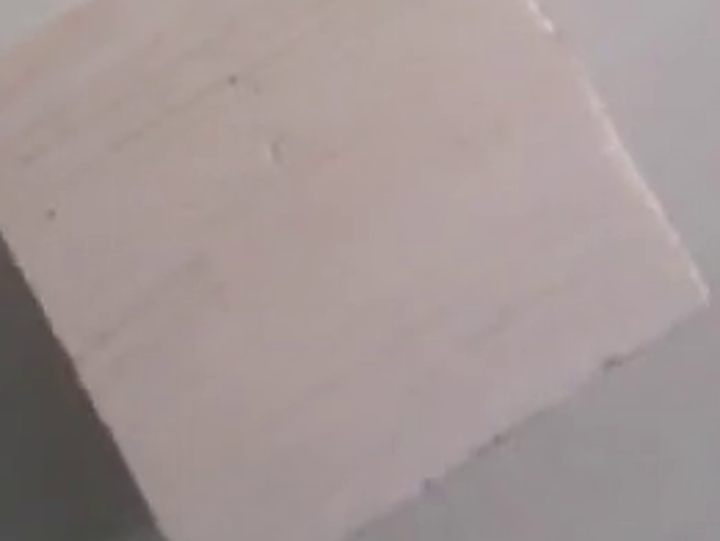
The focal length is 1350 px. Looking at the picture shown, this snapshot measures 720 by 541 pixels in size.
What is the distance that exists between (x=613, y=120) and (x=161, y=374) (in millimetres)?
131

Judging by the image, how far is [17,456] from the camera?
0.843 ft

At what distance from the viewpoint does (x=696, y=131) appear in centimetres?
27.9

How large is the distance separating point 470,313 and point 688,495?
0.113 m

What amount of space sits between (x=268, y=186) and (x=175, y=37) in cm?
2.3

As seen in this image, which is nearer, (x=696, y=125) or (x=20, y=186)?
(x=20, y=186)

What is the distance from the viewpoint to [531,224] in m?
0.187

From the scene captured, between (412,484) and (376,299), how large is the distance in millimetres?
25

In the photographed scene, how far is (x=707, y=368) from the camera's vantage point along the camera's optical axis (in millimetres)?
281

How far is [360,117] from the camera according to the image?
0.181 m

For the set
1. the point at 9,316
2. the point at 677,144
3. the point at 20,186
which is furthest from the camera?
the point at 677,144

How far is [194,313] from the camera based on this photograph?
0.590 ft

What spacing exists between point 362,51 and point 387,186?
19mm

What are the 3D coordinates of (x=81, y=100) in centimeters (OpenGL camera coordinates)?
(-3.6, 2.2, -17.6)

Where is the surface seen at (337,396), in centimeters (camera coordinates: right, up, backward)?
(-0.3, -1.6, -18.4)

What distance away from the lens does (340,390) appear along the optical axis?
0.184 metres

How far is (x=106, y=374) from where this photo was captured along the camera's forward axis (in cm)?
17.8

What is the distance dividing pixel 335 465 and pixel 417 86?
5.1 cm

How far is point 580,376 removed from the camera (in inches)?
7.51

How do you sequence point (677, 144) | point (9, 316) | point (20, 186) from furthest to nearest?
point (677, 144) > point (9, 316) > point (20, 186)

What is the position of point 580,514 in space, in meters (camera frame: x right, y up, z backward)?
(0.043, -0.047, -0.277)

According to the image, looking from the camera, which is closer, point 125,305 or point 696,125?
point 125,305

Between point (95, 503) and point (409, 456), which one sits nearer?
point (409, 456)
